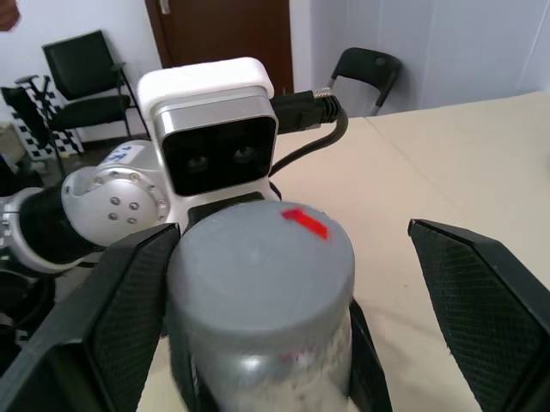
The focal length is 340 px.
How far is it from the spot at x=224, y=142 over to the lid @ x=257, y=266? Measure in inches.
It comes to 2.1 inches.
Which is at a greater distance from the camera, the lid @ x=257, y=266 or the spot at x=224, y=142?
My answer is the spot at x=224, y=142.
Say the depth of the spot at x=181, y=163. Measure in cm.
Roughly 12.0 centimetres.
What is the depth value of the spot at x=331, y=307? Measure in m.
0.074 metres.
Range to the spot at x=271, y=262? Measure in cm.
That's 8.1 centimetres.
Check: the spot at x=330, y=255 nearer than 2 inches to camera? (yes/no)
No.
